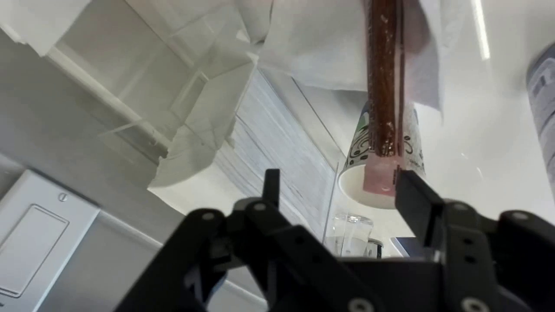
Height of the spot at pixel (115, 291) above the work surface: 261 mm
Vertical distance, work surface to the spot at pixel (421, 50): 108 mm
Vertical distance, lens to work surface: 290 mm
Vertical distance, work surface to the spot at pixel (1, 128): 186 mm
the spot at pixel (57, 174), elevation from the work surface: 194 mm
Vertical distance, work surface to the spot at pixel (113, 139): 136 mm
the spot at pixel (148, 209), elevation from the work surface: 177 mm
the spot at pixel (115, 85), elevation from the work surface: 92 mm
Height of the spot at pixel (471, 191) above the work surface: 0 mm
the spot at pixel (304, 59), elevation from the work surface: 97 mm
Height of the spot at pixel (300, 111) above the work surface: 0 mm
